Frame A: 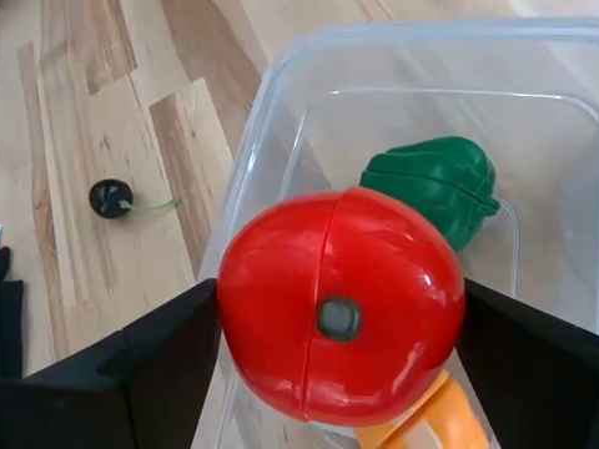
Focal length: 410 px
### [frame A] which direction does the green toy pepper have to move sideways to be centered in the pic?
left

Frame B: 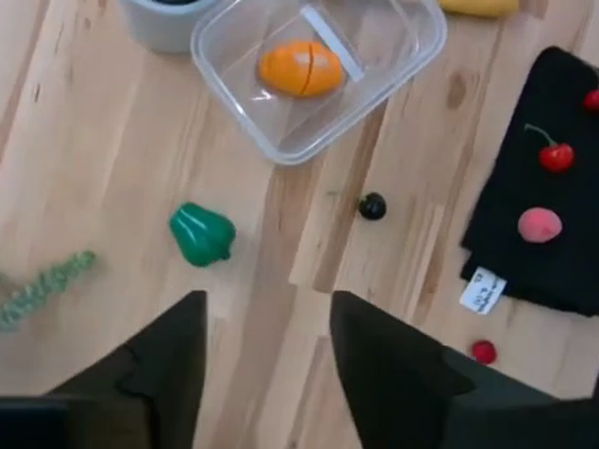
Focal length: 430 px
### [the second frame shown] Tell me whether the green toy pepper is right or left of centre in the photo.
left

